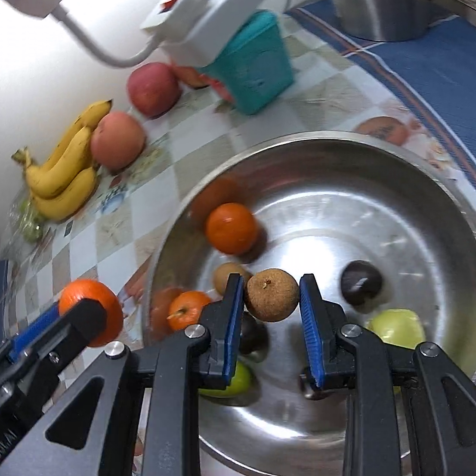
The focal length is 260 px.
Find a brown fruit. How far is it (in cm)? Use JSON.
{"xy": [270, 289], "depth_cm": 11.2}
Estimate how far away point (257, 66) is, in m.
0.210
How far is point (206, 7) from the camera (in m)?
0.150
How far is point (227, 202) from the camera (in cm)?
20.3
